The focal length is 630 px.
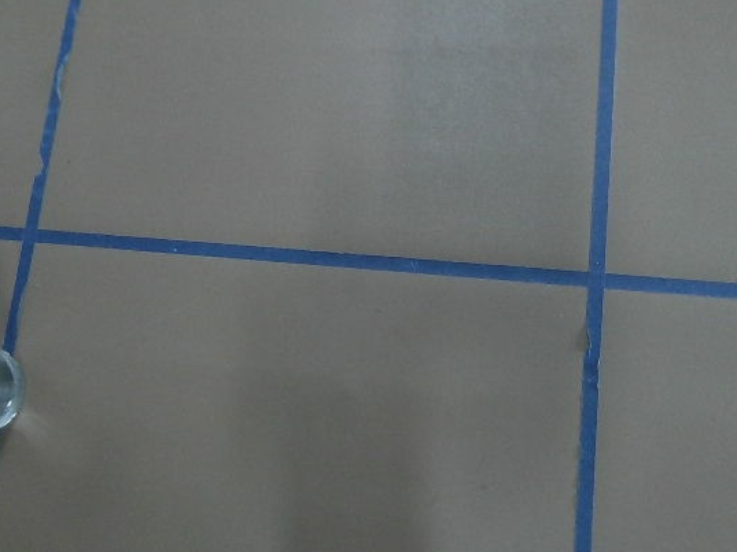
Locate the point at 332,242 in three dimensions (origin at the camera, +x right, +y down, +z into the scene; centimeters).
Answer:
(-2.5, -2.3, 43.8)

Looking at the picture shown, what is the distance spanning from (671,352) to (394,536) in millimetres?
211

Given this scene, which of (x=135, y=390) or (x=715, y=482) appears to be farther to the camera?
(x=135, y=390)

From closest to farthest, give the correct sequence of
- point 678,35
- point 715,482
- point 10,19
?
point 715,482 → point 678,35 → point 10,19

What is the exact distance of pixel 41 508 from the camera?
0.434 meters

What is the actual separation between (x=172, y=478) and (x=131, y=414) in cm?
5.3

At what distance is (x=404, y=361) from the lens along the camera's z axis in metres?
0.421

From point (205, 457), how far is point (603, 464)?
25.8cm

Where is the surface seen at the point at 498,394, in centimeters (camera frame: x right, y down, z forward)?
(8.4, 7.7, 41.1)

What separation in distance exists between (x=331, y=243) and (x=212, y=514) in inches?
7.74

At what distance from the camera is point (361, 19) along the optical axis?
0.460 metres

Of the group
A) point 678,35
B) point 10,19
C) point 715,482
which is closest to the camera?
point 715,482

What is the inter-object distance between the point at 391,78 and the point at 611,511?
32.1 centimetres

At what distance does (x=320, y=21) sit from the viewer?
46.4 cm

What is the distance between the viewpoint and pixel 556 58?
439mm

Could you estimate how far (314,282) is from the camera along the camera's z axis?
1.429 feet

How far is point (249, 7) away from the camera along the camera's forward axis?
47.2 centimetres

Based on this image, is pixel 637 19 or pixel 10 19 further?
pixel 10 19

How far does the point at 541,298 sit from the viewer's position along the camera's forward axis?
0.417 m

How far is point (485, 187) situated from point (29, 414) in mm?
354

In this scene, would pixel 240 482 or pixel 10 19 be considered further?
pixel 10 19

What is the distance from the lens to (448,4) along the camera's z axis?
0.454 metres

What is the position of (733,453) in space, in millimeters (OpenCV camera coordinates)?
(224, 109, 390)
